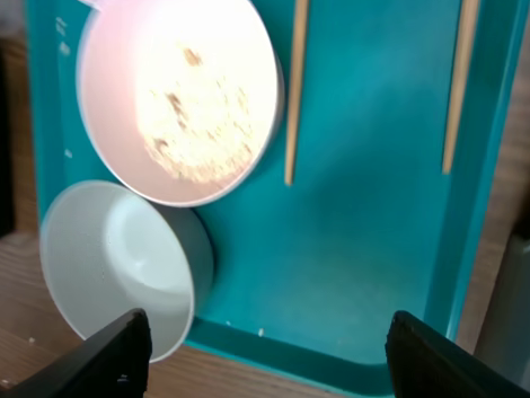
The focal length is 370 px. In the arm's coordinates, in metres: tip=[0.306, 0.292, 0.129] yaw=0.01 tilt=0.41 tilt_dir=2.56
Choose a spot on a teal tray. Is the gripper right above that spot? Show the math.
Teal tray: at (346, 247)
Going straight down, the gripper lands at: (343, 213)
Error right in the image ~ 0.003 m
Error up in the image ~ -0.021 m
Image right, in the arm's axes = (cos(yaw), sin(yaw)) = (cos(0.01), sin(0.01)) = (1.000, 0.010)
Image up, in the arm's axes = (-sin(yaw), cos(yaw)) = (-0.010, 1.000)
Move = error right * image right + error up * image up = 0.003 * (1.000, 0.010) + (-0.021) * (-0.010, 1.000) = (0.003, -0.021) m
Goal = tip + move = (0.306, 0.292) + (0.003, -0.021) = (0.309, 0.271) m
Length of the move = sqrt(0.003**2 + (-0.021)**2) = 0.021 m
Lined up (within 0.02 m)? 0.021 >= 0.02, so no
